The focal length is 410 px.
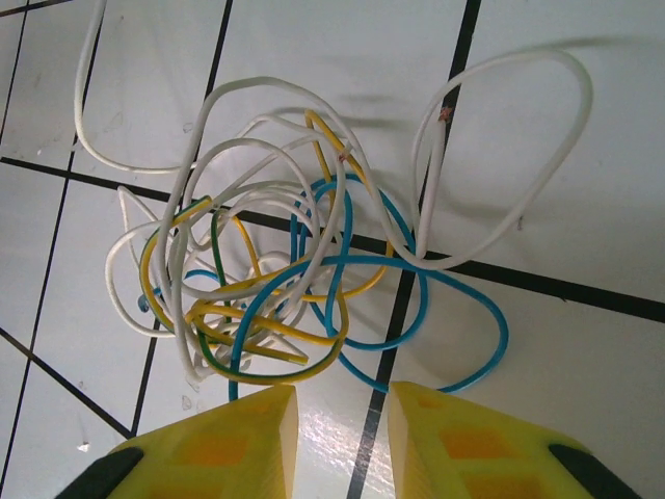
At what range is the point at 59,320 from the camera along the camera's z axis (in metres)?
0.21

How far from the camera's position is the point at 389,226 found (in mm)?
110

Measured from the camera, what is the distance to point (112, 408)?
6.99 inches

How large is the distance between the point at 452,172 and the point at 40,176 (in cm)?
24.0

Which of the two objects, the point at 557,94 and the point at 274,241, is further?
the point at 274,241

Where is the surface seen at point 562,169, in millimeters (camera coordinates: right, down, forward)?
(54, -20, 95)

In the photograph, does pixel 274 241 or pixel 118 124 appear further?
pixel 118 124

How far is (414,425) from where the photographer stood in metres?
0.07

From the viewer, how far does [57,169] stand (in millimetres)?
226

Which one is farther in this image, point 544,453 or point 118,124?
point 118,124

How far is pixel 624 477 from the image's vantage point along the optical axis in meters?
0.08

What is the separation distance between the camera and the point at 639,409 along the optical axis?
8.3cm

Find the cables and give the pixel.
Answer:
(291,281)

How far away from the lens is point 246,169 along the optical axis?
14.9 cm

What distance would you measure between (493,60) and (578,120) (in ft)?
0.09

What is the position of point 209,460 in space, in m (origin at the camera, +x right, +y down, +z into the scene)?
(-0.019, 0.032, 0.063)

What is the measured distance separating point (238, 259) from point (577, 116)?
11.0cm
